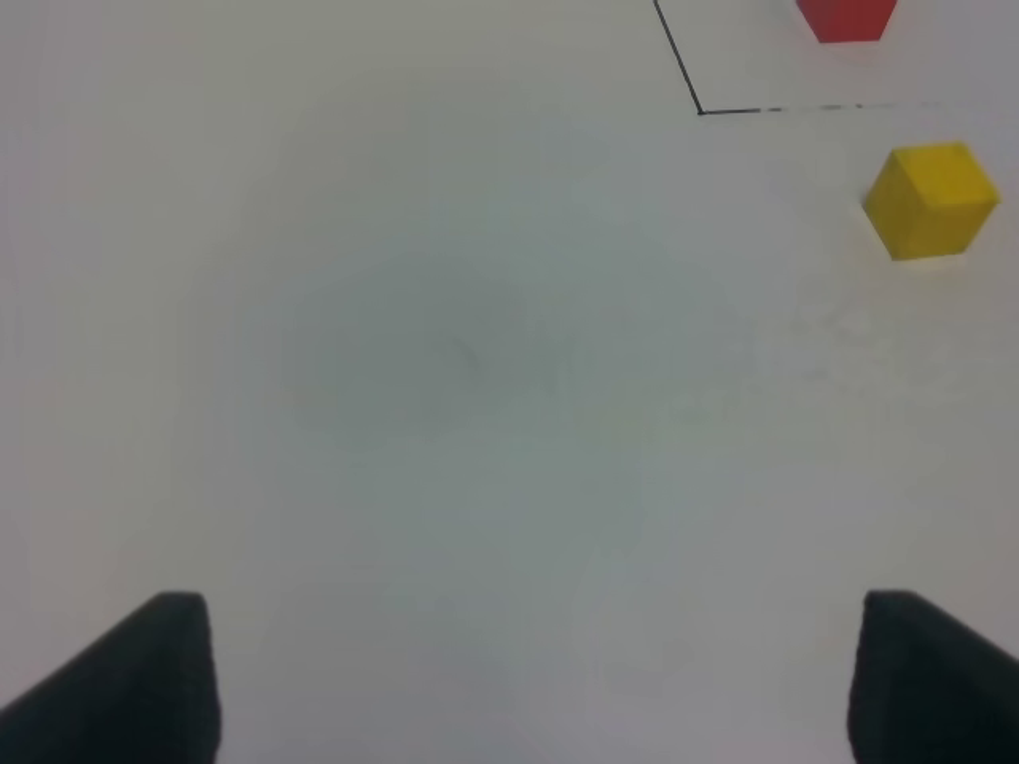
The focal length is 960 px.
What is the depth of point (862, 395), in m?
0.41
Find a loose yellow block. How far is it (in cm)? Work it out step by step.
Position in the image: (930, 199)
Opposite edges: (924, 146), (937, 256)
Size in pixels = sqrt((937 - 924)^2 + (256 - 146)^2) = 111 px
Physical size ≈ 5.1 cm
Depth = focal length * physical size / size in pixels = 960 * 5.1 / 111 = 44.1 cm
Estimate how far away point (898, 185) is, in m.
0.45
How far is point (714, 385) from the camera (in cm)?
40.4
